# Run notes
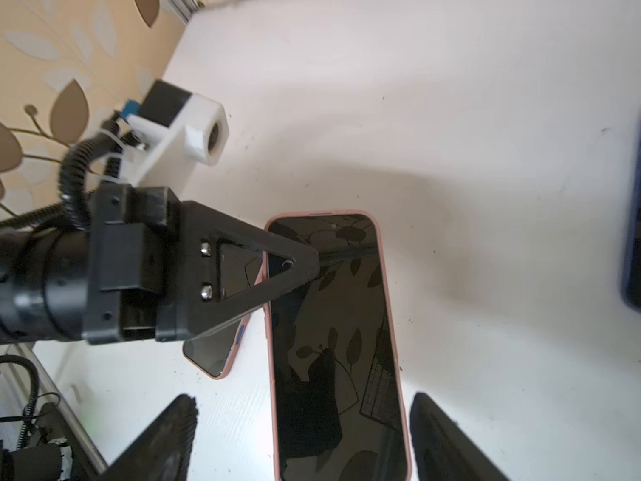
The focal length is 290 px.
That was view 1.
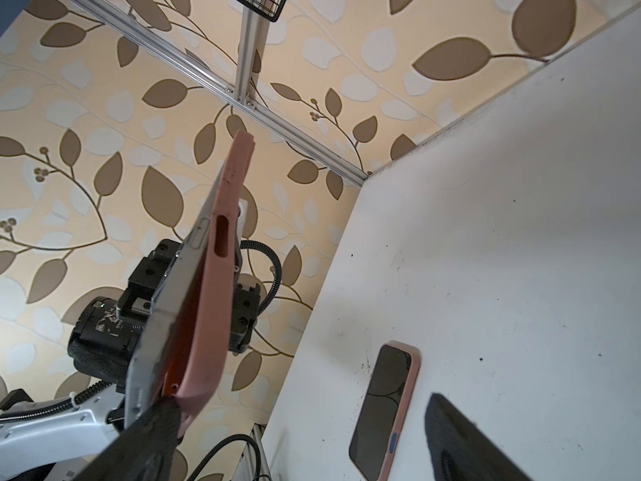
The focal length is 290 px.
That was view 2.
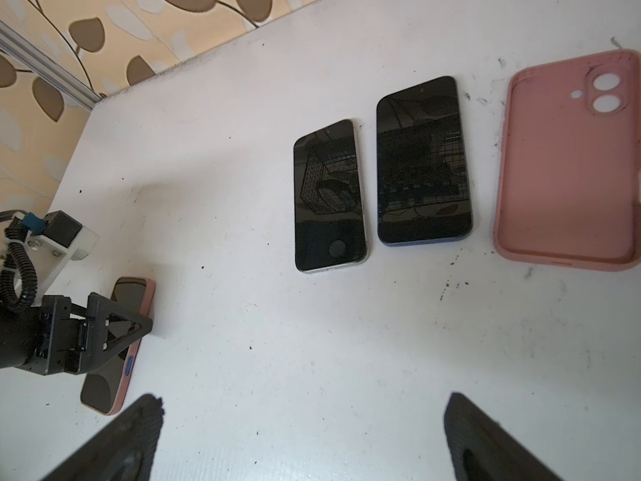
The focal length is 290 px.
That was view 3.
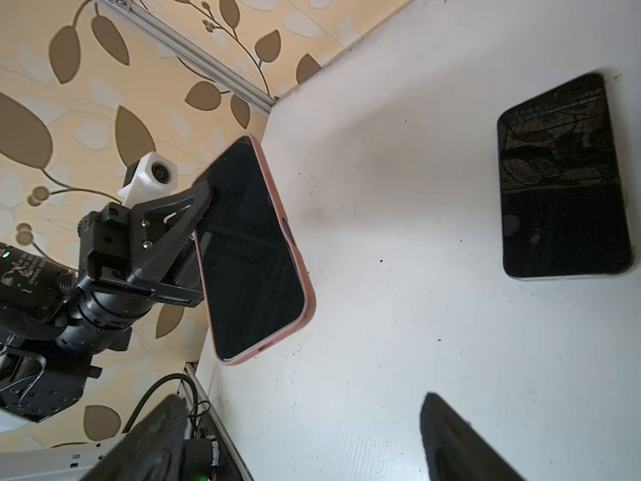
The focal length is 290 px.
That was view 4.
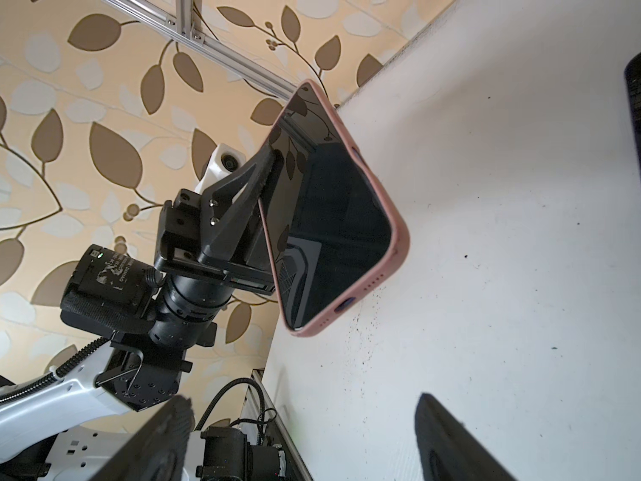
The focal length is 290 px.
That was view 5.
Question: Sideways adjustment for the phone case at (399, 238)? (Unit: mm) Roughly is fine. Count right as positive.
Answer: +37

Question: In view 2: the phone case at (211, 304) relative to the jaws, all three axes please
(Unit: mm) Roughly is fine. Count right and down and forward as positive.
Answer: -28, -30, +14

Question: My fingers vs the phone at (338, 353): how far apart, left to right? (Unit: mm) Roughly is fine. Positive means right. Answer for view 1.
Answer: +22

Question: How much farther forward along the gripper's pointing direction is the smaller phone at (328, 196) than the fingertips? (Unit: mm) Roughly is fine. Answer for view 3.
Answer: 207

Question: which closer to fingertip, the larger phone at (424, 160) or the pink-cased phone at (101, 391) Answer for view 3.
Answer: larger phone

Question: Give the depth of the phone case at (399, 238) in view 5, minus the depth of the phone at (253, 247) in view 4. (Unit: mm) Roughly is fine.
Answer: -79

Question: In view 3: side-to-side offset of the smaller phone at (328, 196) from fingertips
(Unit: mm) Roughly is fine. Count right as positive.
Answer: +30

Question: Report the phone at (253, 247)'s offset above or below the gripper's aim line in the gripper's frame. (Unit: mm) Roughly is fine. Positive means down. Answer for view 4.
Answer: -6

